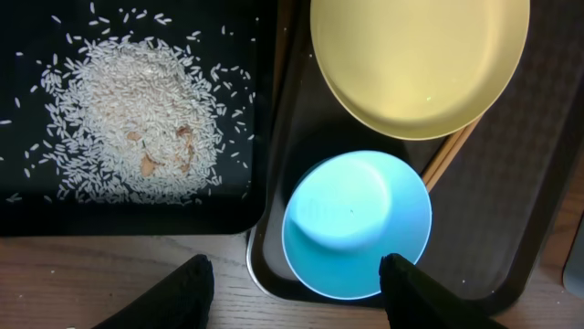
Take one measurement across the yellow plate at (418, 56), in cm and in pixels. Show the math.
Real size ≈ 16.7 cm
Edges: (321, 69), (514, 69)
Size in pixels = 514 - 321 = 193 px
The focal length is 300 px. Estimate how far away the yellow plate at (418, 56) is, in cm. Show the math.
Distance = focal length * real size / size in pixels = 300 * 16.7 / 193 = 26.0 cm
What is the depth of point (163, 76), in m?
0.216
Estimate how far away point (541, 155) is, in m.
0.298
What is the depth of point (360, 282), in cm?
25.0
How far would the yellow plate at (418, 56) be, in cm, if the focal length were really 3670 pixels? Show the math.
Distance = focal length * real size / size in pixels = 3670 * 16.7 / 193 = 317.6 cm
